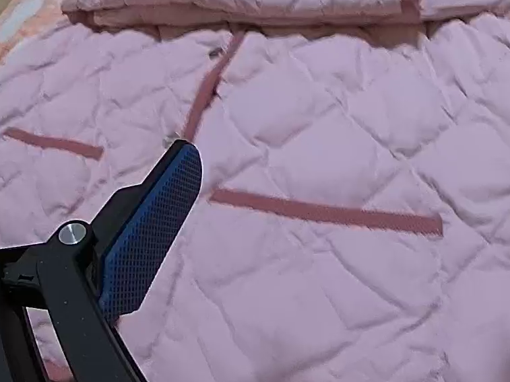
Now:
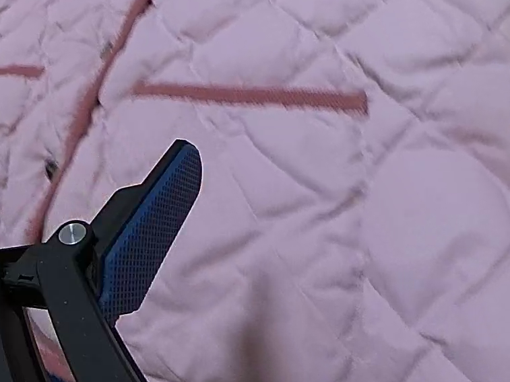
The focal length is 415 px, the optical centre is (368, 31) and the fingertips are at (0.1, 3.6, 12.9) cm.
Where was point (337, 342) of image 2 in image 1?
out of view
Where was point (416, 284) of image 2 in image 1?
out of view
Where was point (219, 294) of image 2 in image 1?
out of view
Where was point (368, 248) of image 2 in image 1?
[444, 353]
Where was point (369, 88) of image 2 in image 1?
[444, 211]
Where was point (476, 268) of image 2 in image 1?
out of view
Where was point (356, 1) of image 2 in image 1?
[429, 121]
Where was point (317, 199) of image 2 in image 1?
[401, 314]
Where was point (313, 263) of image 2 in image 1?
[399, 368]
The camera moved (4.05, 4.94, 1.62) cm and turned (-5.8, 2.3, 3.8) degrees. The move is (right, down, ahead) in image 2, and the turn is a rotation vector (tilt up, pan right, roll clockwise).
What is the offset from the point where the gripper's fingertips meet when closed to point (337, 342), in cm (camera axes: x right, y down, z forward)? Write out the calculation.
In image 1: out of view, so can't triangulate
Estimated depth ≈ 12.5 cm
Right of the camera ≈ -1.2 cm
Down from the camera ≈ 11.9 cm
Offset = (right, down, depth) - fingertips = (-1.2, 11.9, 12.5) - (0.1, 3.6, 12.9) = (-1.3, 8.3, -0.4) cm
Between the fingers? no
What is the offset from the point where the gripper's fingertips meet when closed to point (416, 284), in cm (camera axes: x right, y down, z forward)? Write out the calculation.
In image 1: out of view, so can't triangulate
Estimated depth ≈ 13.6 cm
Right of the camera ≈ 1.9 cm
Down from the camera ≈ 9.6 cm
Offset = (right, down, depth) - fingertips = (1.9, 9.6, 13.6) - (0.1, 3.6, 12.9) = (1.8, 6.0, 0.7) cm
Between the fingers? no
